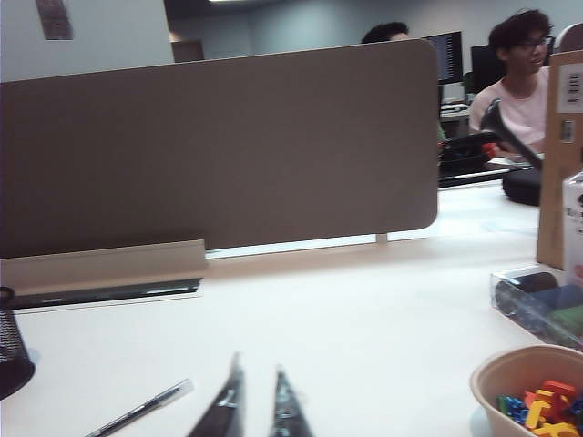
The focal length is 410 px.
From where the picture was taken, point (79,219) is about 73.5 centimetres away.
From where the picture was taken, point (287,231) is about 74.9 centimetres away.
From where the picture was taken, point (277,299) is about 59.2 centimetres away.
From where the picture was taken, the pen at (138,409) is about 39.1 centimetres away.
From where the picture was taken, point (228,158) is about 70.8 centimetres away.
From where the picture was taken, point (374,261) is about 68.7 centimetres away.
